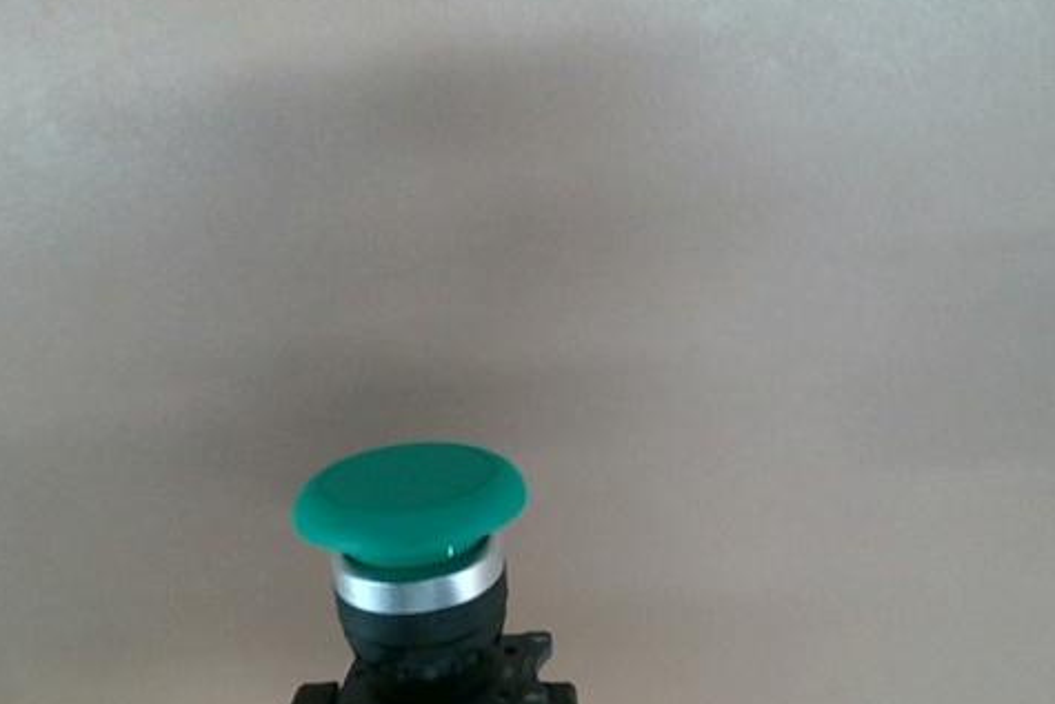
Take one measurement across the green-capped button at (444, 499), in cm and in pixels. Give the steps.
Actual size: about 3.8 cm
Edge pixels: (297, 524), (525, 486)
Apparent size = sqrt((525 - 297)^2 + (524 - 486)^2) = 231 px
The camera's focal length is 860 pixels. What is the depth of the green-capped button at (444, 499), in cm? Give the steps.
Depth = focal length * actual size / apparent size = 860 * 3.8 / 231 = 14.1 cm
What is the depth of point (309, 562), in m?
0.384
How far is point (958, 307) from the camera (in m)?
0.296
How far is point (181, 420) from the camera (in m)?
0.365
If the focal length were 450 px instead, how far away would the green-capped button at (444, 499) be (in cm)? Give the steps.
Depth = focal length * actual size / apparent size = 450 * 3.8 / 231 = 7.4 cm
